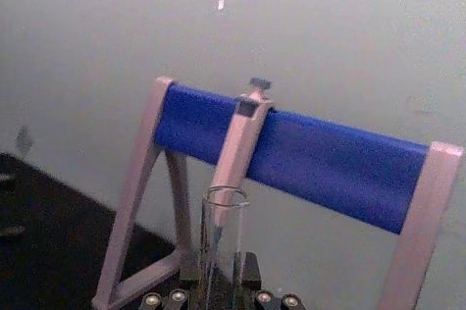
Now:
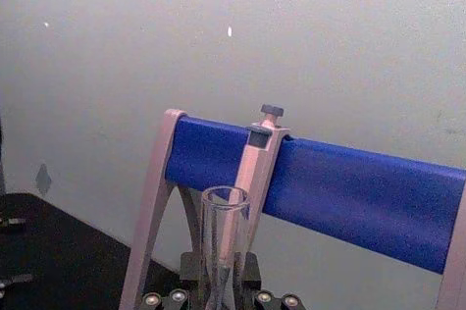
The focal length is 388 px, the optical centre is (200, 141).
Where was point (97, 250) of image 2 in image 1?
[81, 210]
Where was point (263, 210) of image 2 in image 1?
[246, 175]
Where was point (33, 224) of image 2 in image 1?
[16, 183]
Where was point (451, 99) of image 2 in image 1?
[421, 82]
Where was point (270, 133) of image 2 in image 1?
[257, 105]
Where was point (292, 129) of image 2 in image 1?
[277, 100]
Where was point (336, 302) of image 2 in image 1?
[304, 261]
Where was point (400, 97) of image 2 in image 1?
[376, 77]
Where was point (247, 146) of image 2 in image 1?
[235, 116]
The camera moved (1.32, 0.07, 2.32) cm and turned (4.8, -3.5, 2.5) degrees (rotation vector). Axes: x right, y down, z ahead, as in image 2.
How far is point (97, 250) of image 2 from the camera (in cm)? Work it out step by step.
Same point in image 1: (81, 210)
Lens distortion: small
Corrected for the turn = (81, 210) rotated by (-4.8, 3.5, -2.5) degrees = (108, 247)
Shift in x = 108 - 97 = 11 px
Pixels from centre = 108 - 200 = -92 px
Depth = (focal length · move right - pixels from centre · move ahead) / shift = (388 · 1.32 - (-92) · 2.32) / 11 = (512.16 - (-213.44)) / 11 = 725.6 / 11 = 66.0 cm
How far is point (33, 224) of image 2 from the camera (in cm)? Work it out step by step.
Same point in image 1: (16, 183)
Lens distortion: small
Corrected for the turn = (16, 183) rotated by (-4.8, 3.5, -2.5) degrees = (45, 222)
Shift in x = 45 - 33 = 12 px
Pixels from centre = 45 - 200 = -155 px
Depth = (focal length · move right - pixels from centre · move ahead) / shift = (388 · 1.32 - (-155) · 2.32) / 12 = (512.16 - (-359.6)) / 12 = 871.76 / 12 = 72.6 cm
